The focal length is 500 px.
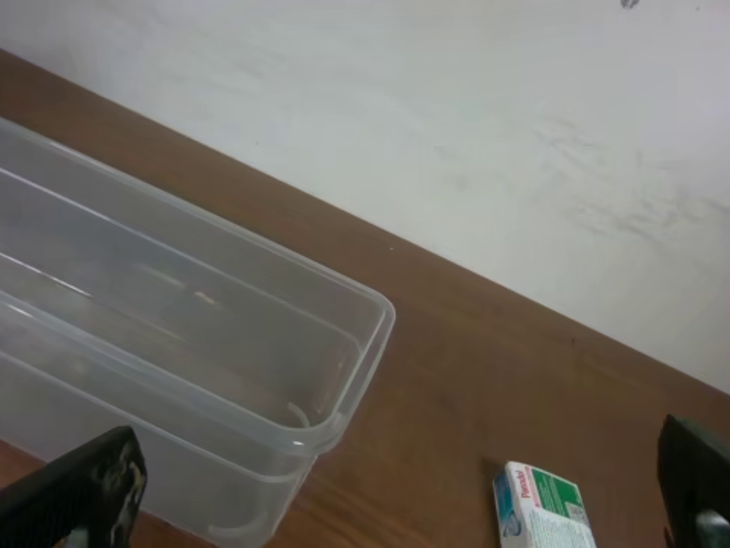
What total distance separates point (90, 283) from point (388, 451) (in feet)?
0.780

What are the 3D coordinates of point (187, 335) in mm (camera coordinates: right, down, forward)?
(-123, 43, 348)

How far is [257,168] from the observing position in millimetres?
671

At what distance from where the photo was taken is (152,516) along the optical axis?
0.245 metres

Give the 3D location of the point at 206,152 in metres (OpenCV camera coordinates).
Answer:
(-0.209, -0.160, 0.658)

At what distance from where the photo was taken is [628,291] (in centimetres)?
59.8

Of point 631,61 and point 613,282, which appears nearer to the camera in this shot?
point 631,61

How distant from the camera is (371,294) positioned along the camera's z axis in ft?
0.953

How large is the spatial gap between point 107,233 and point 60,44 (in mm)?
526

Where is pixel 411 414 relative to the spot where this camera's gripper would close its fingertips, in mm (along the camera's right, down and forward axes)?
(32, 71, 275)

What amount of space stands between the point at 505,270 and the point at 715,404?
0.962ft

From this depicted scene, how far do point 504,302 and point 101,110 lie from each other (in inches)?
22.73

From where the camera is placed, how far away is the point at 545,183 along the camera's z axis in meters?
0.571

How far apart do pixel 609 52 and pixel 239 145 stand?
1.500 feet

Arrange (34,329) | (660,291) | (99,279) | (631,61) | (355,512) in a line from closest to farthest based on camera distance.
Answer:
(34,329) → (355,512) → (99,279) → (631,61) → (660,291)

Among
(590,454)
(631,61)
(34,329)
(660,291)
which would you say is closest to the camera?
(34,329)

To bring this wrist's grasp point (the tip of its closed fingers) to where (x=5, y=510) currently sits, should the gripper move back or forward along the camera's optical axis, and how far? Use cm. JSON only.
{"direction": "back", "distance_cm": 3.1}

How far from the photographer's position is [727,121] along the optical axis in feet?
1.640

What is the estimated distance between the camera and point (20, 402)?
0.228m

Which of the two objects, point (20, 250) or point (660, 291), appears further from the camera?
point (660, 291)

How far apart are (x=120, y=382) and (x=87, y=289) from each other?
185 millimetres

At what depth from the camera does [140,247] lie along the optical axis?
1.068 ft

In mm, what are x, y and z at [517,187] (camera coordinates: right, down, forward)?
(183, -102, 582)

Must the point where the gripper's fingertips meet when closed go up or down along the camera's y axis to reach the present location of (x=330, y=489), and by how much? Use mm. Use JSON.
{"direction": "down", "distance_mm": 92}

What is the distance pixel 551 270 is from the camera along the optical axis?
610 millimetres

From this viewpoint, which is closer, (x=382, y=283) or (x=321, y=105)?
(x=382, y=283)

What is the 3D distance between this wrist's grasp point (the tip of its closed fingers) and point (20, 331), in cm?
18.0
